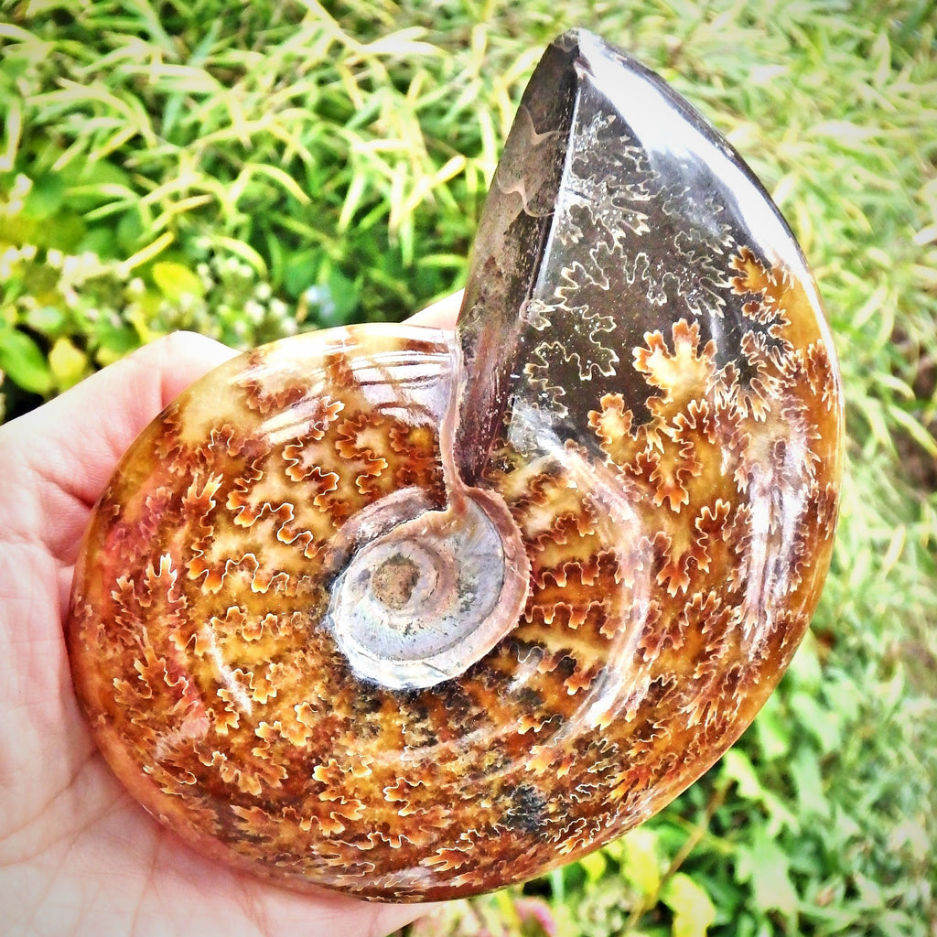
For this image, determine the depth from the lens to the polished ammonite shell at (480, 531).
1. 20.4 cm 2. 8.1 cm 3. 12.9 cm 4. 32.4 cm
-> 1.
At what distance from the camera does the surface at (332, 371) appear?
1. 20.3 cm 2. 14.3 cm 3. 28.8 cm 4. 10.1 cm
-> 1.
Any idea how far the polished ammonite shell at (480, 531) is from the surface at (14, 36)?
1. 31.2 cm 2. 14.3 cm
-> 2.
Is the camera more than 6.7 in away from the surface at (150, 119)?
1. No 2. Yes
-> 2.
